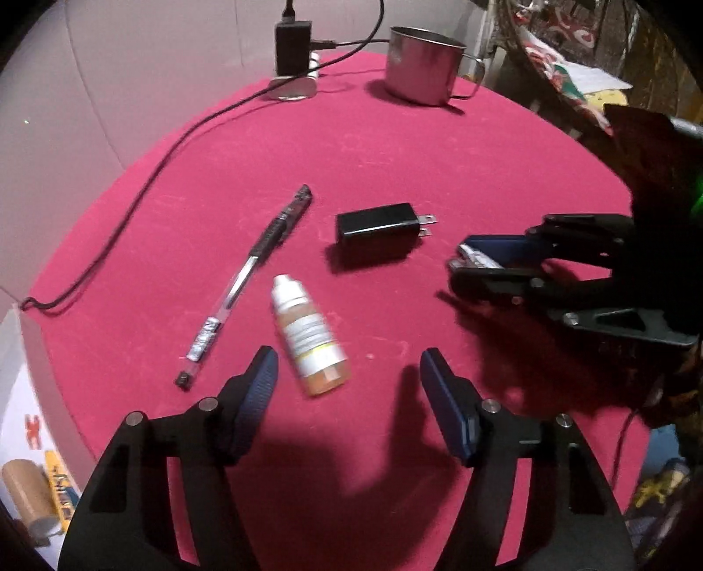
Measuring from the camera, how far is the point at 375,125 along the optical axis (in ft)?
0.746

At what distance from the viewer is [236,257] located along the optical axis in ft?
0.508

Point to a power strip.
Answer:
(293, 48)

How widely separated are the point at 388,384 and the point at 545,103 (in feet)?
6.772

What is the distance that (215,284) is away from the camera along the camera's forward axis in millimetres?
146

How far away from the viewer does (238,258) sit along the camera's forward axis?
15.4cm

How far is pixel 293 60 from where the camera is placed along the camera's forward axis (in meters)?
0.209

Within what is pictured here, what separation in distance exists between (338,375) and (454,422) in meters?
0.058

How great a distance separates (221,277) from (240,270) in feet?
0.054

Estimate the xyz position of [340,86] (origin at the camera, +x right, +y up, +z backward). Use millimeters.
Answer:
(-9, 252, -270)

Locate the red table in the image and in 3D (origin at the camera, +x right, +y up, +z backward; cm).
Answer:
(440,154), at (8.4, 12.0, -21.2)

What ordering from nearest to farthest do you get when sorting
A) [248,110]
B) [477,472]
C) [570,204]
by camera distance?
1. [477,472]
2. [570,204]
3. [248,110]

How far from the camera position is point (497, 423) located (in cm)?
6.2

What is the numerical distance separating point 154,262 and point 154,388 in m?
0.084

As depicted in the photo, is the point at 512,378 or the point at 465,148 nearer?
the point at 512,378

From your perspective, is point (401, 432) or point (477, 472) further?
point (401, 432)

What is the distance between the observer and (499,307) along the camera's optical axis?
0.149 meters

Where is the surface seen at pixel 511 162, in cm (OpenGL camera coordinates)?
(16.9, 12.9, -22.0)

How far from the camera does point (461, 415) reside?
0.228ft
